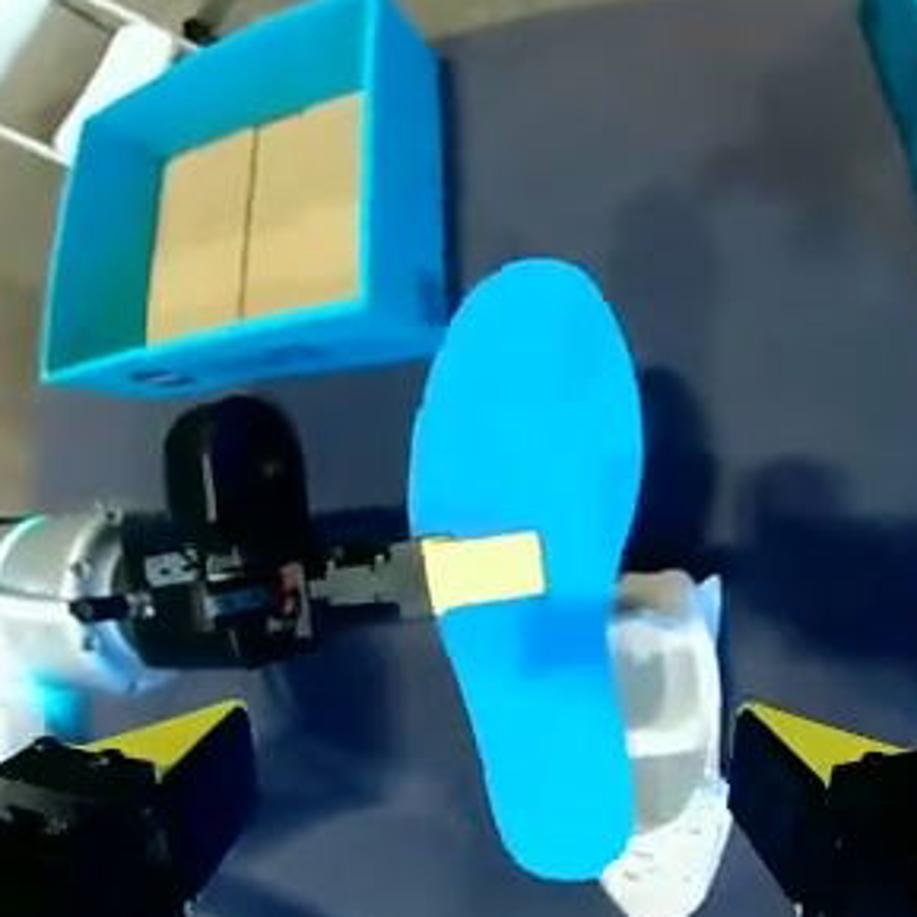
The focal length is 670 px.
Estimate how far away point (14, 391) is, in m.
1.435
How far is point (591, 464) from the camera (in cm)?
23.9
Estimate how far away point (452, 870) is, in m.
0.525
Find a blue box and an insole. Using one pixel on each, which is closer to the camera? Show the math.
Blue box: at (341, 42), depth ≈ 50.0 cm
Insole: at (525, 445), depth ≈ 24.7 cm
Depths: 24.7 < 50.0
Closer: insole
